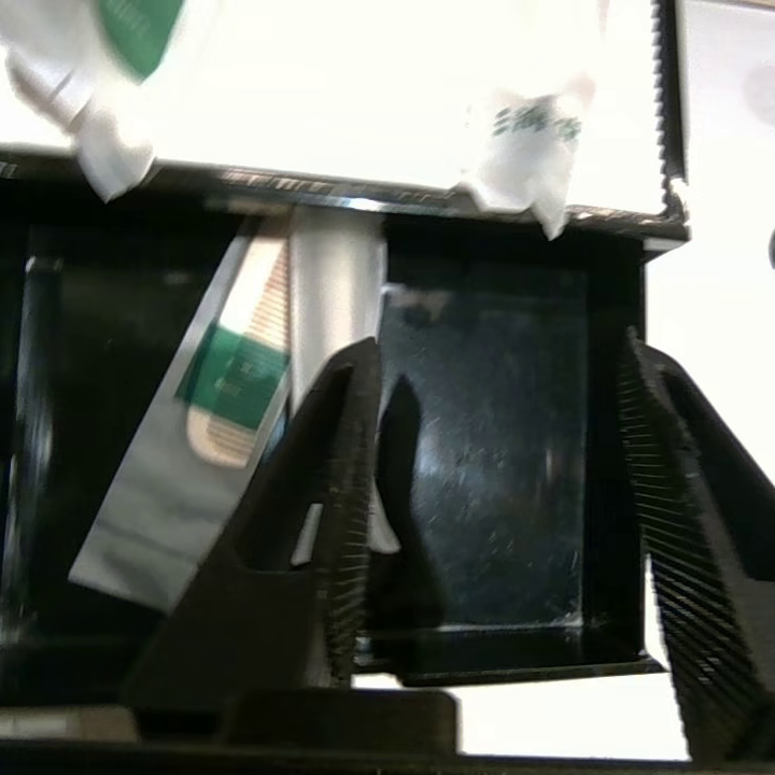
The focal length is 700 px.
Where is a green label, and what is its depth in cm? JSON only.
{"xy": [230, 383], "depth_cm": 22.7}
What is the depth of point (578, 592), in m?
0.255
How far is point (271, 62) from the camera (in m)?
0.195
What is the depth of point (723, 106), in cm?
43.5
